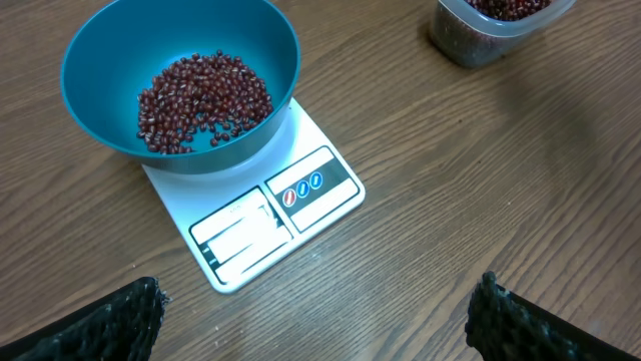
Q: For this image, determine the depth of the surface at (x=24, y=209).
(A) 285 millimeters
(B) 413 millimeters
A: A
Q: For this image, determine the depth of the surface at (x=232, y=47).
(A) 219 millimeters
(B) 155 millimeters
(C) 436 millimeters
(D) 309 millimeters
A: D
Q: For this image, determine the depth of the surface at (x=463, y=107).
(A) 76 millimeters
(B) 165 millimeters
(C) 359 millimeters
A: C
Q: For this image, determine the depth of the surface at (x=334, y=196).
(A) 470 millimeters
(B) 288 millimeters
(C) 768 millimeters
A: B
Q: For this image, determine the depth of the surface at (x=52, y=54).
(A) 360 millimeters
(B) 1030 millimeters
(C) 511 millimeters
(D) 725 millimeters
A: A
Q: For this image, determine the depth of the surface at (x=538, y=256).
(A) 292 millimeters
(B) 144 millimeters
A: A
